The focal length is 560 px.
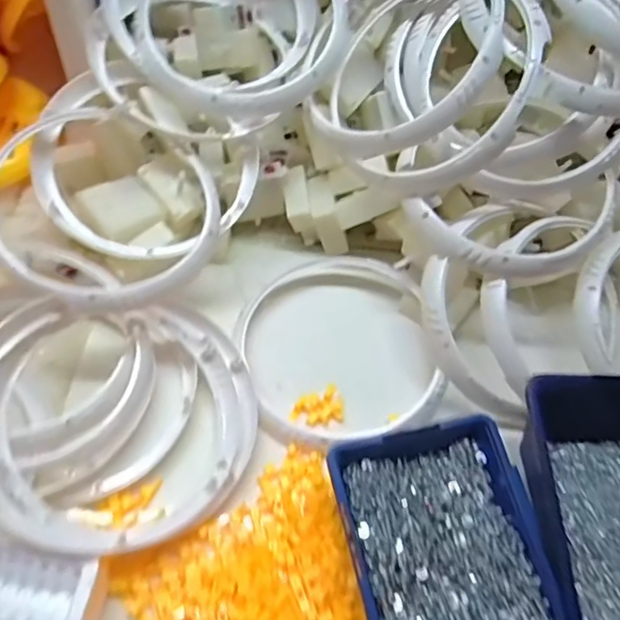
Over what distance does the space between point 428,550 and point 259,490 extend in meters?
0.126

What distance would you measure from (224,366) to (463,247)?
0.209m

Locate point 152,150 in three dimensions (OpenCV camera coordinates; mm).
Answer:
(-150, -151, 534)

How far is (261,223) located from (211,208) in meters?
0.103

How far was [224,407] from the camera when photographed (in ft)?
1.446

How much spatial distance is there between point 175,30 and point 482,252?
1.192 ft

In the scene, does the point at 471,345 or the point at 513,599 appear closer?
the point at 513,599

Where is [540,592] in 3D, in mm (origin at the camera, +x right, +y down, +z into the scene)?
(142, 174, 349)

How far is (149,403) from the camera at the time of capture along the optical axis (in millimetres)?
439

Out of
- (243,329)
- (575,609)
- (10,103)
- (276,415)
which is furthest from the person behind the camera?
(10,103)

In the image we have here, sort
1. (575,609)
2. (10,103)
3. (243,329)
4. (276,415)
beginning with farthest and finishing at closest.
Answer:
1. (10,103)
2. (243,329)
3. (276,415)
4. (575,609)

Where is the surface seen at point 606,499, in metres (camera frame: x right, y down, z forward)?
(0.203, 0.130, 0.389)

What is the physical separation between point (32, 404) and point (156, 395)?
9.5cm

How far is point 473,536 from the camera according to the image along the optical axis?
1.205ft

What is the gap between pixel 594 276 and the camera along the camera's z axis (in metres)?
0.462

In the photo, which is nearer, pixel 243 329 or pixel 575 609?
pixel 575 609

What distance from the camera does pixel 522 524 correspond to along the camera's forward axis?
366mm

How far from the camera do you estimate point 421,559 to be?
36.0cm

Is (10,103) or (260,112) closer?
(260,112)

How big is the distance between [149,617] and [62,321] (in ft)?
0.701

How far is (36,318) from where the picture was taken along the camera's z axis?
40.0 centimetres

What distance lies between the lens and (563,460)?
0.424 meters

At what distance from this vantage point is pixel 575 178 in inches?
19.20
